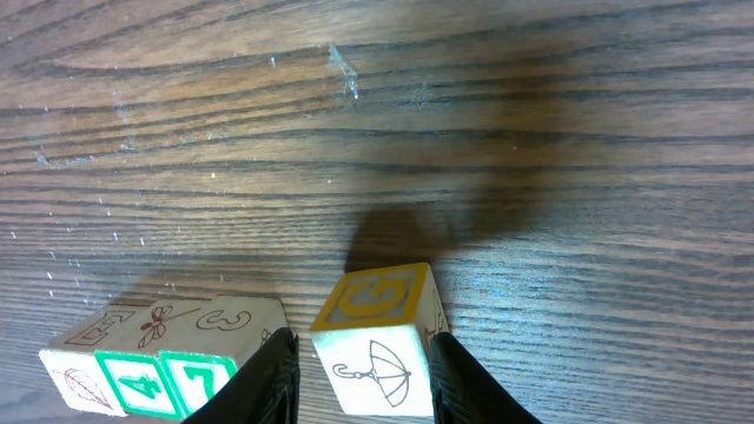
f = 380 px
Which vertical edge of the frame is the closest one to the small cube near 66,357, left or right? Answer: left
To slide the small cube near 66,357 away from the centre of the photo, which side of it should you push on, right or left? Answer: right
